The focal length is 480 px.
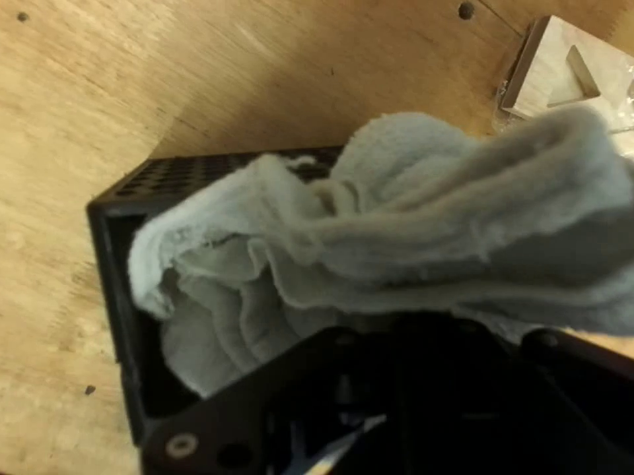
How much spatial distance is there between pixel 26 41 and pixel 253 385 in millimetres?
215

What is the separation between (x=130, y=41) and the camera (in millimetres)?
238

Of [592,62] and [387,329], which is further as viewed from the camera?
[592,62]

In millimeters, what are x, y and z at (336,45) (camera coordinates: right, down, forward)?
(10, -102, 259)

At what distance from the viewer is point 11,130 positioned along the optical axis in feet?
0.779

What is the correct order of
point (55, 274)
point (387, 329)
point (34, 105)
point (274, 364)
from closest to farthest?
1. point (274, 364)
2. point (387, 329)
3. point (34, 105)
4. point (55, 274)

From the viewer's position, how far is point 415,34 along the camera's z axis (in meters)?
0.266

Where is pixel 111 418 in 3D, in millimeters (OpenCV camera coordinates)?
(-121, 107, 287)

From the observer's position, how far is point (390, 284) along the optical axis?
0.446 feet

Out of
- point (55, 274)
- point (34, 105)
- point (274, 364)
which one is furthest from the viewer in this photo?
point (55, 274)

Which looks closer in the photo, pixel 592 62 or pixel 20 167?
pixel 20 167

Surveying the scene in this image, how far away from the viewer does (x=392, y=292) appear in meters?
0.134

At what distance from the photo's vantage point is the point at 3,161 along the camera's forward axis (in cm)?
24.0

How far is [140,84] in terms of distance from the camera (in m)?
0.244

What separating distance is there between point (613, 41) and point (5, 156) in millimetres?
345

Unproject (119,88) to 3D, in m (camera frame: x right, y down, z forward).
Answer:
(-0.098, -0.074, 0.243)

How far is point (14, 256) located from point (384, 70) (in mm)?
219

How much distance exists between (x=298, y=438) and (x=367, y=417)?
0.078 feet

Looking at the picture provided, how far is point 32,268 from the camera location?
0.256m

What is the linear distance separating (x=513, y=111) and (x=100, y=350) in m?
0.272

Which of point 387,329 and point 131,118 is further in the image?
point 131,118

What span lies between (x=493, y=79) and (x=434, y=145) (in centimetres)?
16.7

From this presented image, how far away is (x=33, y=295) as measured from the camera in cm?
26.0
